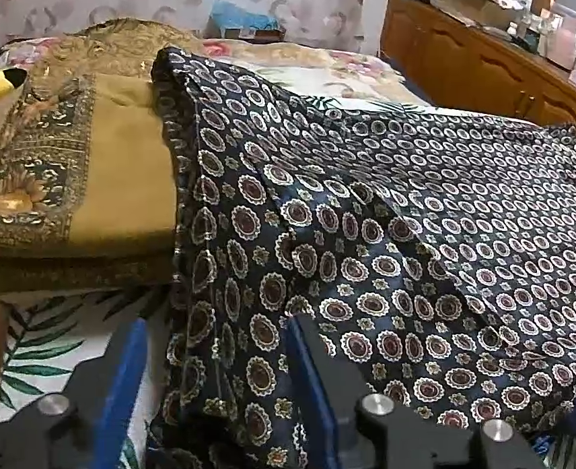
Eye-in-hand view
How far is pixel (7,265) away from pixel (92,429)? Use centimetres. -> The distance is about 13 cm.
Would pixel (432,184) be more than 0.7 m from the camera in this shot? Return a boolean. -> false
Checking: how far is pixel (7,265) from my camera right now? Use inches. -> 6 in or so.
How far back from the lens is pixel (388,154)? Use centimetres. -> Depth: 35 cm.
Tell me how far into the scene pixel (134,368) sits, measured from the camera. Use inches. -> Its depth is about 4 in.
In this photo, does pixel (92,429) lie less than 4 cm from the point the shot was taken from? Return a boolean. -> false
